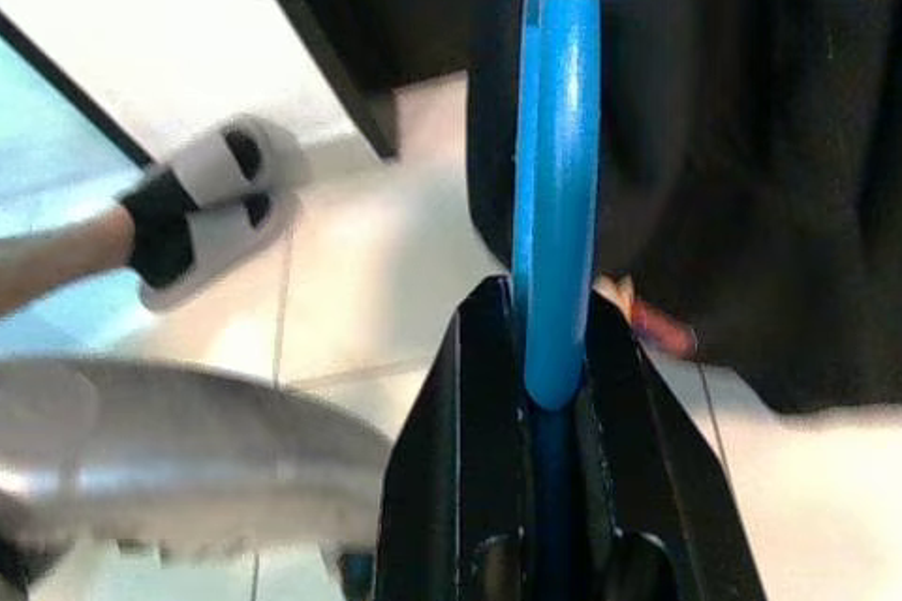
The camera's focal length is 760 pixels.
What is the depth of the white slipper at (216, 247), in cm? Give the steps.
True size ≈ 10.1 cm
Edges: (194, 213), (231, 270)
Size in the image = √((231 - 194)² + (270 - 213)²) = 68 px
Distance = focal length · true size / size in the image = 760 · 10.1 / 68 = 112.9 cm
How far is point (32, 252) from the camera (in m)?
0.99
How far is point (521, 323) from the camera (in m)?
0.08
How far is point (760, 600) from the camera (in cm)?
6.4
